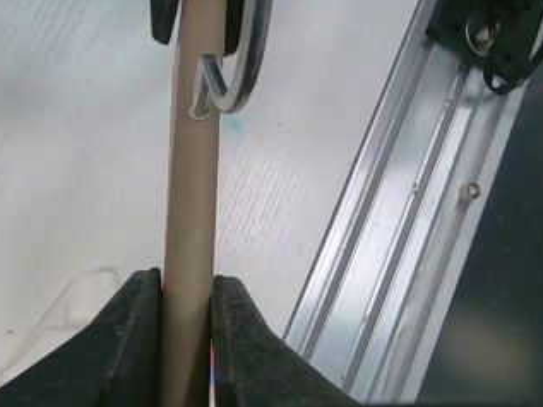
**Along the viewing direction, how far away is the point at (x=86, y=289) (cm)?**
Somewhere near 34.1 cm.

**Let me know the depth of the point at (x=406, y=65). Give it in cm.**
Around 42.6 cm.

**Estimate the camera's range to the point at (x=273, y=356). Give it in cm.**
Close to 9.5 cm.

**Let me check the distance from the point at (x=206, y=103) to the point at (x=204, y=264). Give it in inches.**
~1.3 in

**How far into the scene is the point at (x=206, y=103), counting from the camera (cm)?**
Somewhere near 13.7 cm.

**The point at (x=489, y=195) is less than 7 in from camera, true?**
No.

